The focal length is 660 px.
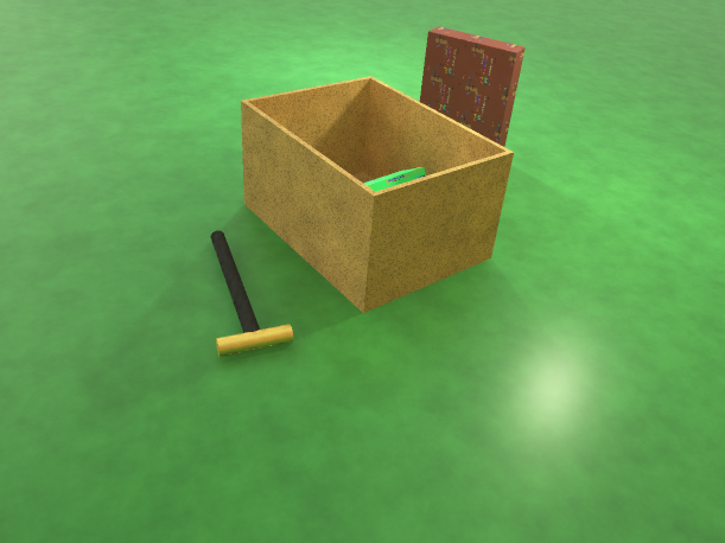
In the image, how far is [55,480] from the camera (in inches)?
31.60

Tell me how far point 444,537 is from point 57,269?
2.497 ft

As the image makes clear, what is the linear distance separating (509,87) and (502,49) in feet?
0.27

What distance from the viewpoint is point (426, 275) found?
3.742 ft

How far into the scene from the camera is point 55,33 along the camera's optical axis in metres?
2.09

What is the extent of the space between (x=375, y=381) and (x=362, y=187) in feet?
0.92

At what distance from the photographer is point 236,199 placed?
1.35m

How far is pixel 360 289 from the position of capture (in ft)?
3.52

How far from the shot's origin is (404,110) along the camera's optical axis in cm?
129.5

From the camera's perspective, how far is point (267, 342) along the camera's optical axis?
0.99 metres

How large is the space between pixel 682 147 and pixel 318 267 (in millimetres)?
1129

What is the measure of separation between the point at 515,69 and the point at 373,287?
66.4cm

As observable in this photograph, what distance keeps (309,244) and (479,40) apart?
25.18 inches

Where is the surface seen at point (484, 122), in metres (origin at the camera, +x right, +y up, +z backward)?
(0.280, 0.341, -1.502)

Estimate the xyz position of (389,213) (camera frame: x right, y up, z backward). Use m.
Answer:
(0.041, 0.087, -0.998)

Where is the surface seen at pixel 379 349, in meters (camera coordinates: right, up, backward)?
(0.026, -0.118, -1.020)

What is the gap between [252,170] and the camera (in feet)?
4.12

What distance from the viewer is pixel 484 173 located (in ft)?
3.58
